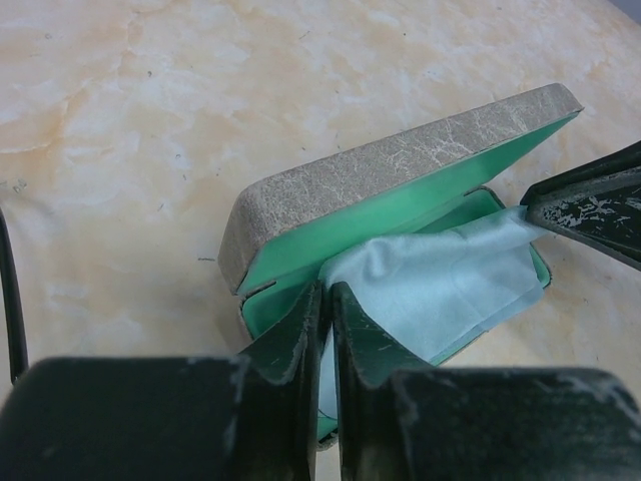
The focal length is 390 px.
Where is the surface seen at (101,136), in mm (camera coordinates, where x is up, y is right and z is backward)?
(50, -106, -184)

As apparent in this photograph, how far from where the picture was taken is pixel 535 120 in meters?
0.15

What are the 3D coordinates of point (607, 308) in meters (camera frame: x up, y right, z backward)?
(-0.041, 0.172, -0.236)

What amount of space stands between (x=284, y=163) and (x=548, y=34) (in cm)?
31.0

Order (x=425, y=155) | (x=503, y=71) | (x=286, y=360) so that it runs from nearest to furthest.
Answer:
(x=286, y=360) < (x=425, y=155) < (x=503, y=71)

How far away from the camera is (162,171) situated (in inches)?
7.33

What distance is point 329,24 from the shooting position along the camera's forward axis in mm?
269

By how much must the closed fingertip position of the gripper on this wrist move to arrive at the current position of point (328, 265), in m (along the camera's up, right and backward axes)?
(0.009, 0.000, -0.013)

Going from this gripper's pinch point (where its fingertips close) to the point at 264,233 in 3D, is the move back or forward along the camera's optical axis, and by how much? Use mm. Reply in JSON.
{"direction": "back", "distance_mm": 50}

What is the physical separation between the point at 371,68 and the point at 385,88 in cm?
1.8

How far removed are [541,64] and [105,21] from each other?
1.079ft

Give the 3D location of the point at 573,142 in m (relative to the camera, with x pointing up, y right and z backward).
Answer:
(0.075, 0.190, -0.297)

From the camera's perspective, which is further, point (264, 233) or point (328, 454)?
point (328, 454)

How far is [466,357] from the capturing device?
0.19 meters

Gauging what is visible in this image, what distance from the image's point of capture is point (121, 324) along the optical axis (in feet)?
0.51

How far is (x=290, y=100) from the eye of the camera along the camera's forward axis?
229 millimetres

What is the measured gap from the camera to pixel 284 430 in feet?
0.18

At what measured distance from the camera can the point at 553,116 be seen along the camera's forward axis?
0.15 m

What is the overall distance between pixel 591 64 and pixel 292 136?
0.32 meters

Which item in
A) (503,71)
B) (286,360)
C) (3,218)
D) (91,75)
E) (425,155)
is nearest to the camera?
(286,360)

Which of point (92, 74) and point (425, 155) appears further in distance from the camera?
point (92, 74)

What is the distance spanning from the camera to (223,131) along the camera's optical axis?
0.21 metres

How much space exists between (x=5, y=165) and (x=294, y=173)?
0.14m

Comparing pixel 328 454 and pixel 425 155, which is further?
pixel 328 454

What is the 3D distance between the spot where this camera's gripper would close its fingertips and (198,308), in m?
0.06

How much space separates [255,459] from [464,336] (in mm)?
157

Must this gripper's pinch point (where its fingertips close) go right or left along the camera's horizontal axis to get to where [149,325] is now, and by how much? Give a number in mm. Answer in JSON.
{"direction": "left", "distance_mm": 72}
